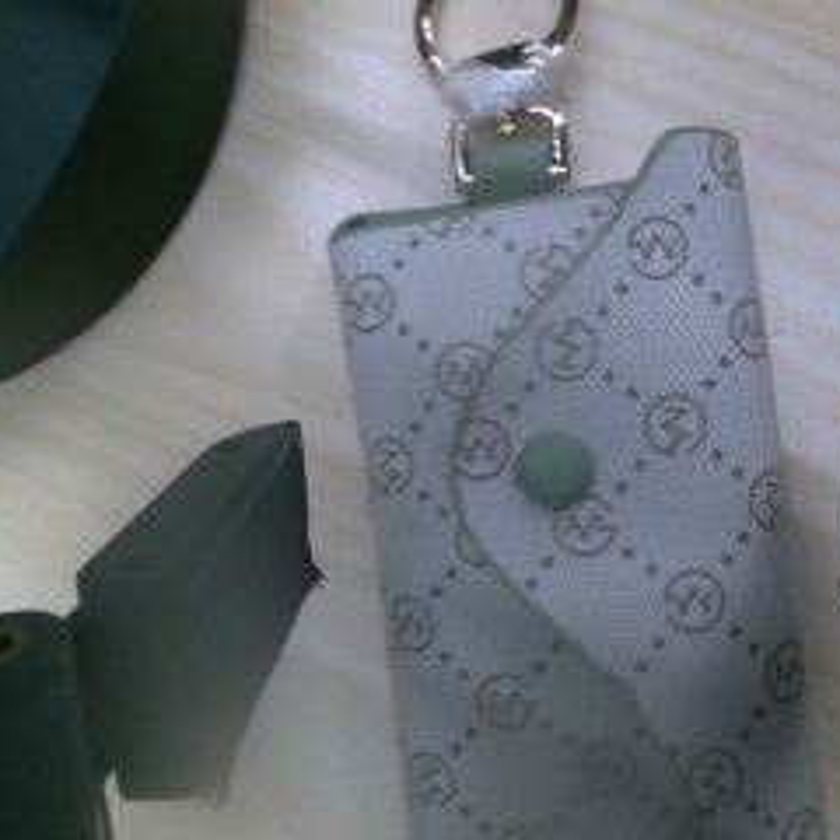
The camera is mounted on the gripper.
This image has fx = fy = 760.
After a quarter turn clockwise of the image, which of the grey patterned key pouch or the green snap button at (554, 463) lies closer to the left edge?
Answer:
the green snap button
Which side of the image centre is crowded by the green snap button at (554, 463), right or left?
Answer:
right
If fog creeps into the image from the top edge, which of the green snap button at (554, 463) or the grey patterned key pouch is swallowed first?
Answer:
the grey patterned key pouch
Sliding the grey patterned key pouch straight sideways out of the frame, which way is the shorter trip, right or left?
Answer:
right
To set a sponge in the same half of the image as the grey patterned key pouch, should the robot put it in the left or right half?
Answer:
right
